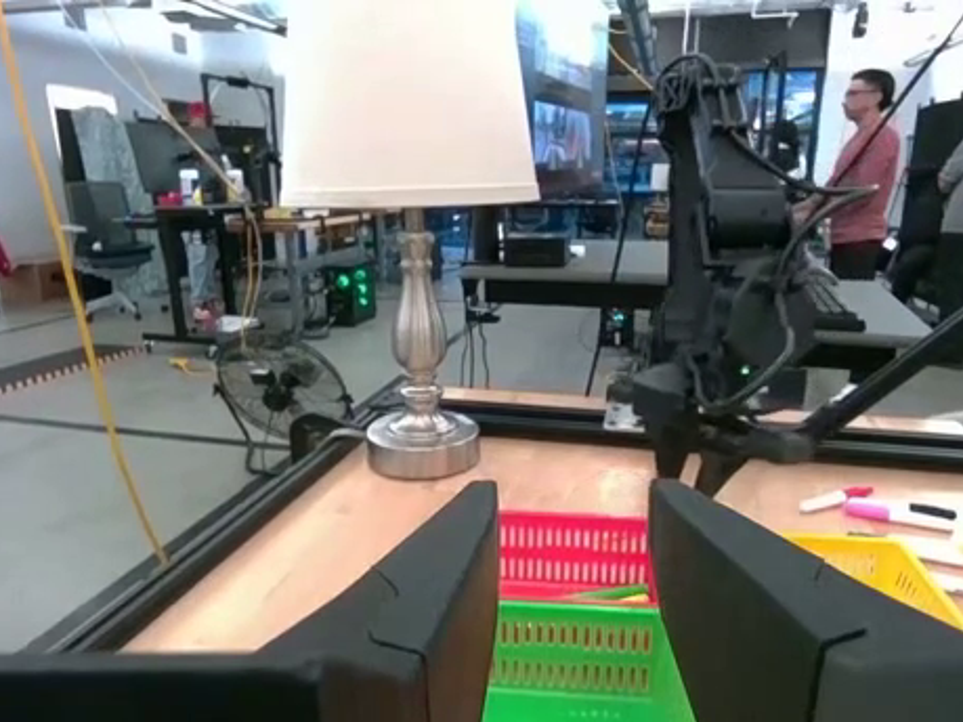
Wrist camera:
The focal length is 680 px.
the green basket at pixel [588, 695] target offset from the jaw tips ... Right by 4.1 centimeters, down by 26.2 centimeters, forward by 22.6 centimeters.
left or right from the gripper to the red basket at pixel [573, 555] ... Right.
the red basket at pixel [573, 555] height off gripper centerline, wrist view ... Down by 25.3 centimeters.
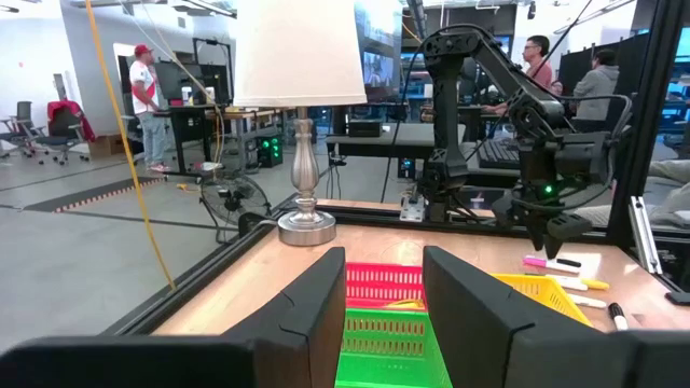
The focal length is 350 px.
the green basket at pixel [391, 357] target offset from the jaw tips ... Right by 4.1 centimeters, down by 26.2 centimeters, forward by 22.5 centimeters.
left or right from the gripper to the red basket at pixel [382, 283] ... Right.
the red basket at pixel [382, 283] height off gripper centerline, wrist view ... Down by 25.1 centimeters.
